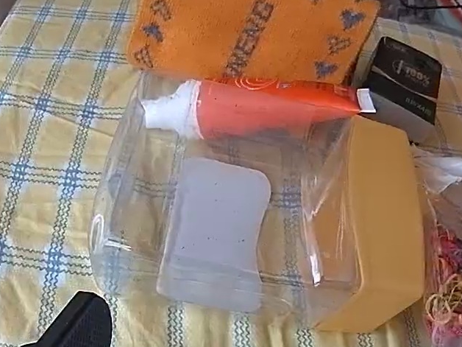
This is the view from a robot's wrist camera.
Rotate this image 180 degrees: would the orange tube then appear higher than the yellow lid? No.
If a zoomed-in crop is centered on the yellow lid and I want it on the orange tube instead, which way do I slide the crop, left or right? Left.
If the yellow lid were pushed a little toward the left edge of the frame, would it get farther from the centre? No.
